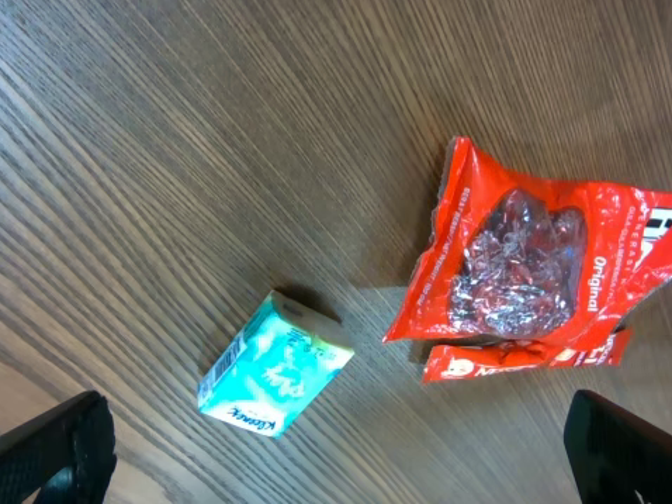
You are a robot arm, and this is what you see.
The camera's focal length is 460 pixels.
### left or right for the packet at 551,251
My answer: right.

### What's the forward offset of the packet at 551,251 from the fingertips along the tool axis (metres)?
Still 0.132 m.

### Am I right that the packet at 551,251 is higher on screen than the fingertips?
Yes.

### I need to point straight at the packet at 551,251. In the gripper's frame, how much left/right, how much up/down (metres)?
It's 0.106 m right and 0.027 m down.

